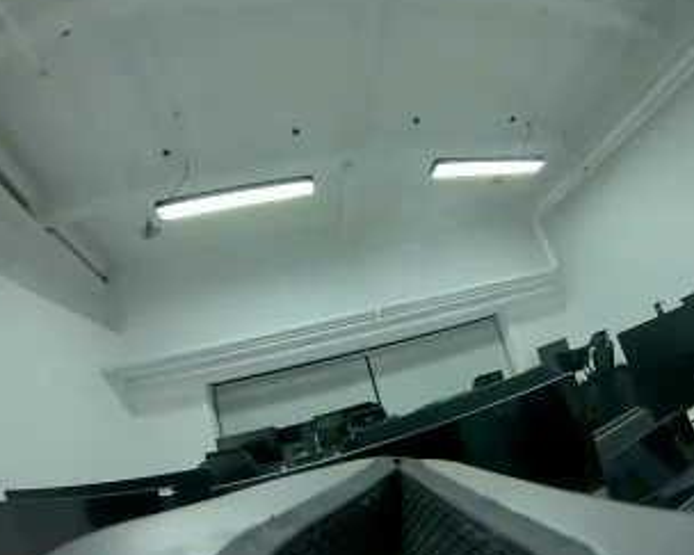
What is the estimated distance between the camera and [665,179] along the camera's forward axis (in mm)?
2493

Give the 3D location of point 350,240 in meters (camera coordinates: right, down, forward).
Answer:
(0.035, -0.427, 4.009)

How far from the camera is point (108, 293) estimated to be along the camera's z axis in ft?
11.98

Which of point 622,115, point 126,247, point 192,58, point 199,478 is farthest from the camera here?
point 126,247

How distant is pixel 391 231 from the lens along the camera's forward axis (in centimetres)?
407.5

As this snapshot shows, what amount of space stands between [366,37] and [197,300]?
3.02 metres

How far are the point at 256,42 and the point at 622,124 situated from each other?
3292mm

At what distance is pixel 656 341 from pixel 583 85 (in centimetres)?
312.0

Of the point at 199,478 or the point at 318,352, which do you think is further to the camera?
the point at 318,352

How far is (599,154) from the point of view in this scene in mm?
2960

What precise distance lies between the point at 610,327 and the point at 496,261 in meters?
1.66

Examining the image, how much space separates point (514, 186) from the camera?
401.6cm

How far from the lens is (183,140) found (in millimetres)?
2606

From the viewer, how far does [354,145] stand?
301.7 centimetres

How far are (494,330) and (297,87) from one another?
11.921 ft

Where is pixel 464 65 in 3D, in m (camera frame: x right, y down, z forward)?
(0.918, -1.773, 2.487)

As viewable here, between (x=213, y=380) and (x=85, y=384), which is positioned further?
(x=213, y=380)

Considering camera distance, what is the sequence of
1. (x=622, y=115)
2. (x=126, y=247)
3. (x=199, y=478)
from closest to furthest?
1. (x=199, y=478)
2. (x=622, y=115)
3. (x=126, y=247)

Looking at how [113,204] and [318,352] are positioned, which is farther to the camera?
[318,352]

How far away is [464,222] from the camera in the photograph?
417.5cm

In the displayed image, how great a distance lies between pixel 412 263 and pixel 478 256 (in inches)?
34.02

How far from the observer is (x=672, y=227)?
8.220ft

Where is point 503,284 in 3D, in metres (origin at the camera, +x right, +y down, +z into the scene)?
(1.837, 0.072, 3.783)
